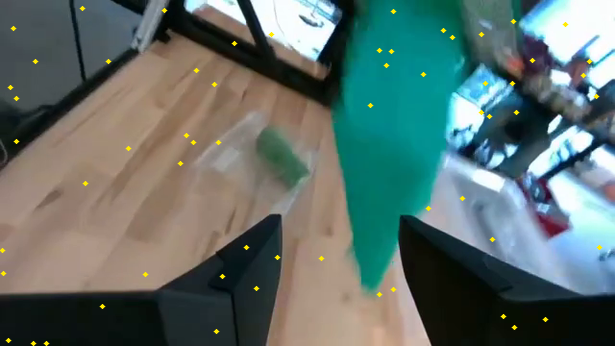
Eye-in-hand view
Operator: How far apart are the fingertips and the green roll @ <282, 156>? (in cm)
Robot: Close to 40.1cm.
